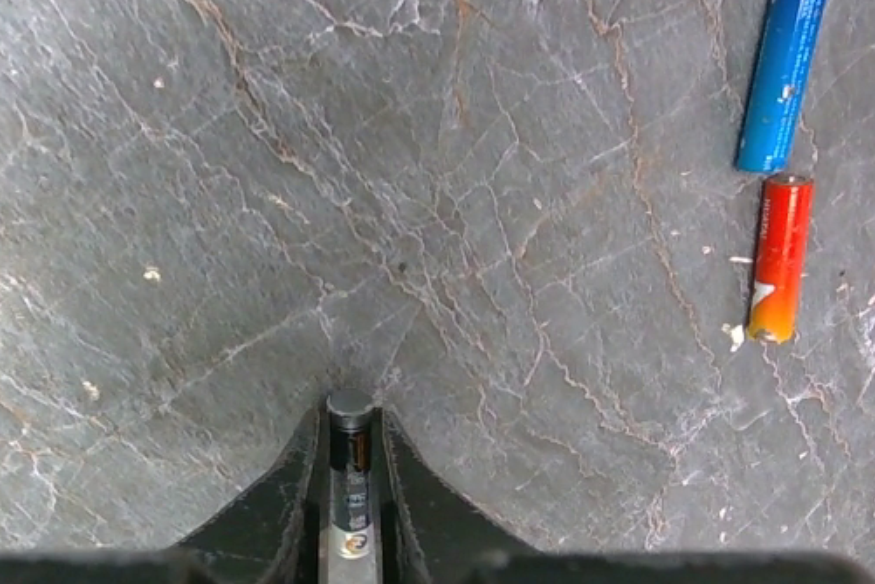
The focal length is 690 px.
the blue battery at (799, 2) offset left or right (centimeters; use signs: + is right) ... 9.7
TCP lateral offset to the red-orange battery at (786, 198) (centimeters; positive means right) ... 10.7
